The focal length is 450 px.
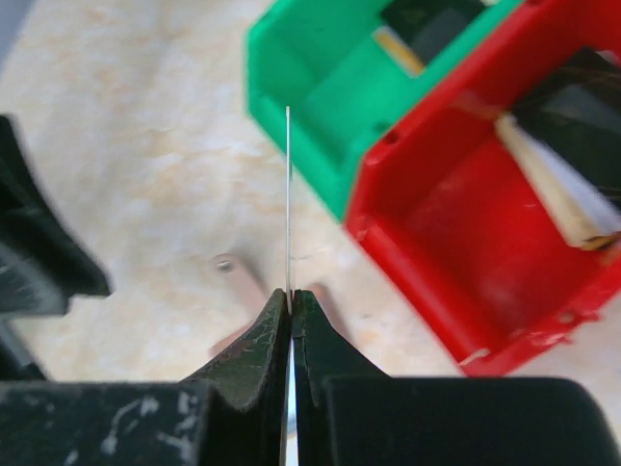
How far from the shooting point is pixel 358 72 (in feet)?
1.072

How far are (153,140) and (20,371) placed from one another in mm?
261

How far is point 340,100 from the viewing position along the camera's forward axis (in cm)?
33.0

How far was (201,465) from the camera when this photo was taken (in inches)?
1.18

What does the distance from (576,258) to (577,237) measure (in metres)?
0.016

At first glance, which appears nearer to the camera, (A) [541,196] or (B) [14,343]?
(A) [541,196]

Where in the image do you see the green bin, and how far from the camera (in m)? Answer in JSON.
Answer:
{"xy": [429, 14], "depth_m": 0.294}

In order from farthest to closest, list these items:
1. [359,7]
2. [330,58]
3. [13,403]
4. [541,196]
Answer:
[330,58] → [359,7] → [541,196] → [13,403]

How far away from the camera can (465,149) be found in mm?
269

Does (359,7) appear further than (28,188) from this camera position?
Yes

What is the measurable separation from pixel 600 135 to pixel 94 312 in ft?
1.333

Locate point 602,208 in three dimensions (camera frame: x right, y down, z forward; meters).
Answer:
(0.147, -0.012, 0.225)

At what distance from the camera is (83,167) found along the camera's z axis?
451 mm

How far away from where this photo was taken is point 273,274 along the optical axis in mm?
330

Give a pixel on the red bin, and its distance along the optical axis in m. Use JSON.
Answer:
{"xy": [594, 159], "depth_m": 0.231}

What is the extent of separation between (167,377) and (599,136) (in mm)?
333

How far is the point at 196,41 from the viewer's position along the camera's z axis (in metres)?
0.414

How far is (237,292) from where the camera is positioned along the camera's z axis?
13.04 inches

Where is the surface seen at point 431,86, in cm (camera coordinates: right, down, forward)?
(5.9, -7.2, 22.2)
